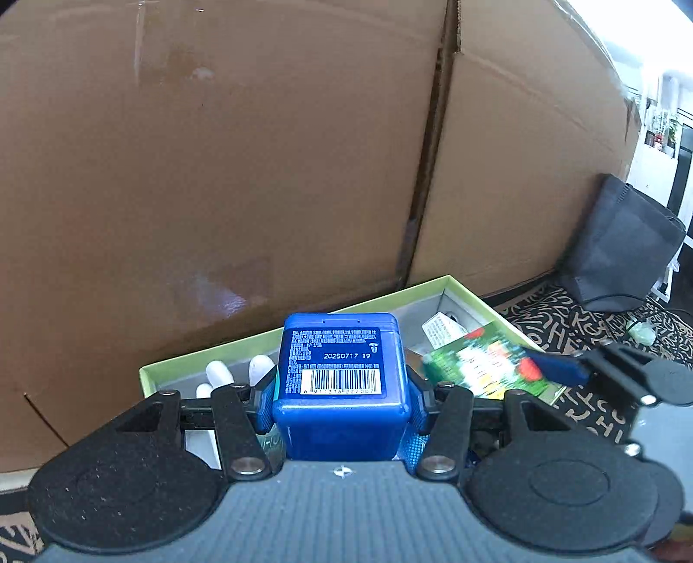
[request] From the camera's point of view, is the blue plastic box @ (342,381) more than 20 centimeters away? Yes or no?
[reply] No
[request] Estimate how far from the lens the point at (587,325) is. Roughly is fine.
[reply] Roughly 41 centimeters
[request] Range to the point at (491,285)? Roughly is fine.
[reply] Roughly 39 centimeters
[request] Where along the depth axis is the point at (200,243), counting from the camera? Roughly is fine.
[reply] Roughly 17 centimeters
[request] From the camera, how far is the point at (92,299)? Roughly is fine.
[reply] Roughly 14 centimeters
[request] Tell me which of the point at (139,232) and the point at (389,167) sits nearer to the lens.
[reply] The point at (139,232)
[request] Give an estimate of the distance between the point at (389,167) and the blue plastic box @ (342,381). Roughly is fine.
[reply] Roughly 16 centimeters
